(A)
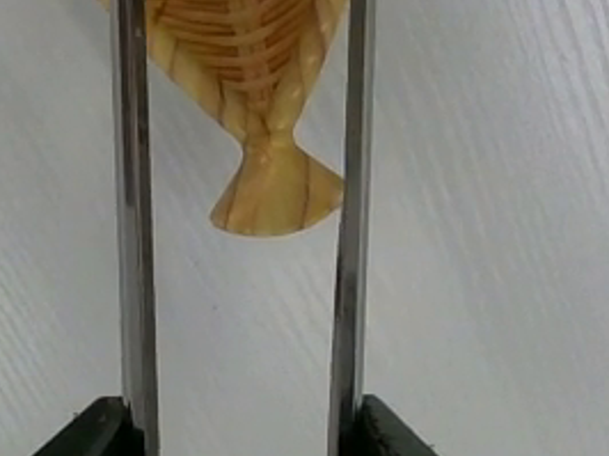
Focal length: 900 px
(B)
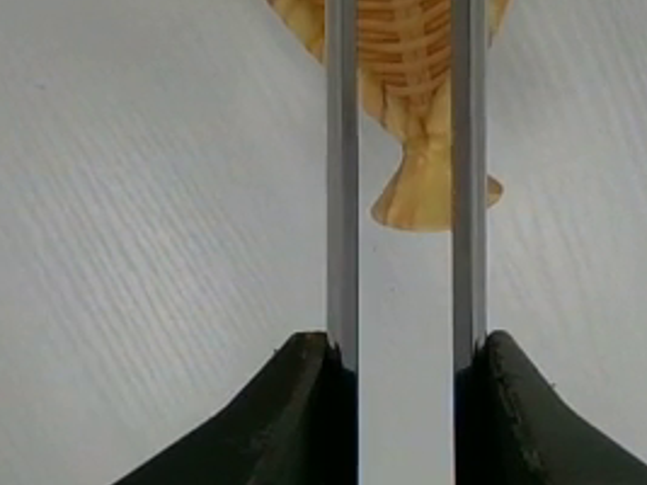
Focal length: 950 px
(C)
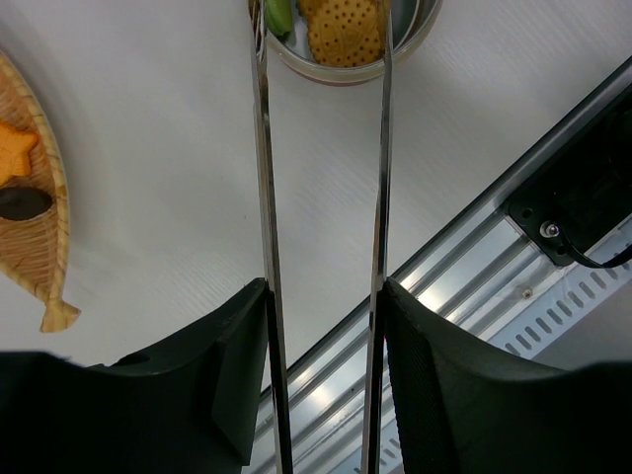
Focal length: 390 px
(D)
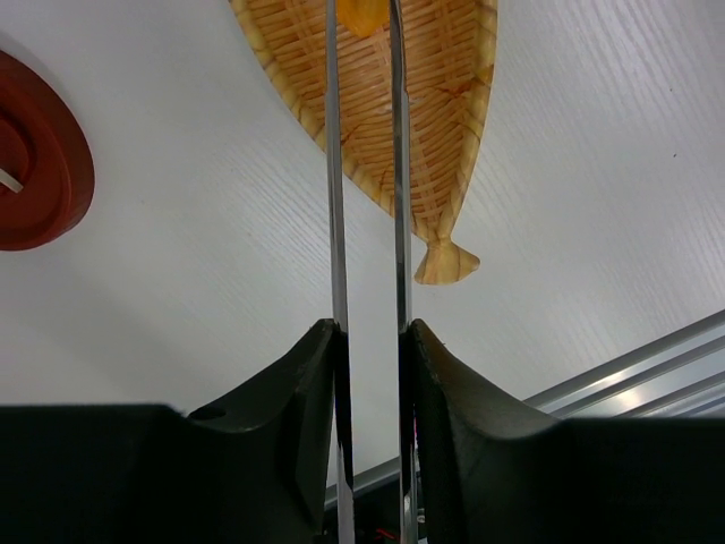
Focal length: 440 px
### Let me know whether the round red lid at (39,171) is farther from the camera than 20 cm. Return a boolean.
True

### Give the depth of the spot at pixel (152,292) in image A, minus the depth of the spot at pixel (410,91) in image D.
4.7 cm.

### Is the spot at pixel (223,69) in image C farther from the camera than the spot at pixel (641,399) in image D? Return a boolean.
False

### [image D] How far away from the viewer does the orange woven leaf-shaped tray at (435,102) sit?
20.6 cm.

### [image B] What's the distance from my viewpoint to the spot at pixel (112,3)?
27.7 cm.

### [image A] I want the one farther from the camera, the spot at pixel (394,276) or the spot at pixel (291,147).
The spot at pixel (394,276).

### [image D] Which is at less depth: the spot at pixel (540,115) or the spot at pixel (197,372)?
The spot at pixel (540,115).

